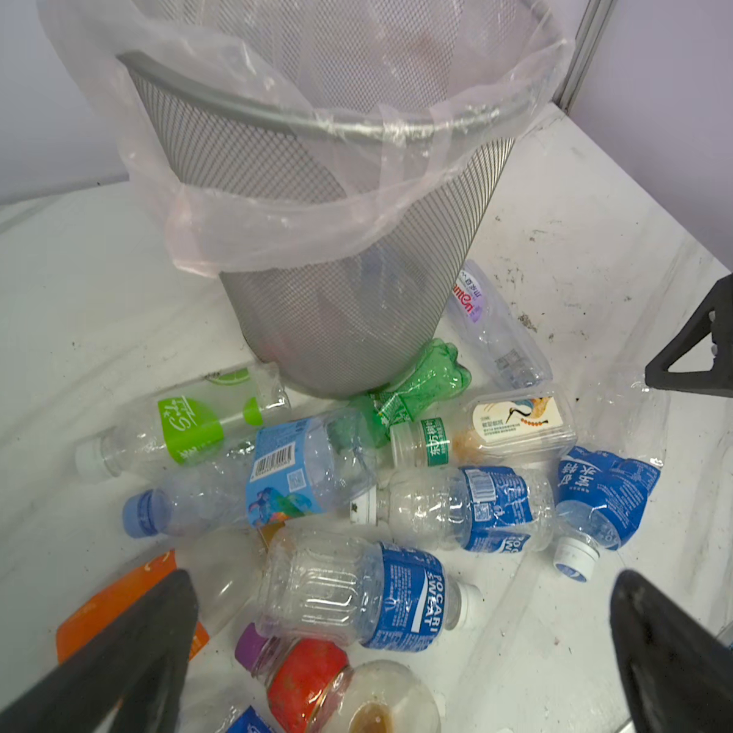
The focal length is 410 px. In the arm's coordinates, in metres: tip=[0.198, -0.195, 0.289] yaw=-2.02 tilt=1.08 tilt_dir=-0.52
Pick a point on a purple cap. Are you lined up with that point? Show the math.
Purple cap: pixel (249, 647)
Spot straight below the gripper: (360, 646)
Gap right in the image ~ -0.076 m
Gap up in the image ~ 0.000 m
Image right, in the arm's axes = (cos(yaw), sin(yaw)) = (cos(-2.02), sin(-2.02)) = (-0.434, -0.901)
Image up, in the arm's axes = (-sin(yaw), cos(yaw)) = (0.901, -0.434)
Move = gap right * image right + gap up * image up = -0.076 * (-0.434, -0.901) + 0.000 * (0.901, -0.434) = (0.033, 0.068) m
Goal = tip + move = (0.198, -0.195) + (0.033, 0.068) = (0.231, -0.127) m
Length of the move = sqrt(0.033**2 + 0.068**2) = 0.076 m
Lined up (within 0.02 m)? 0.076 >= 0.02, so no
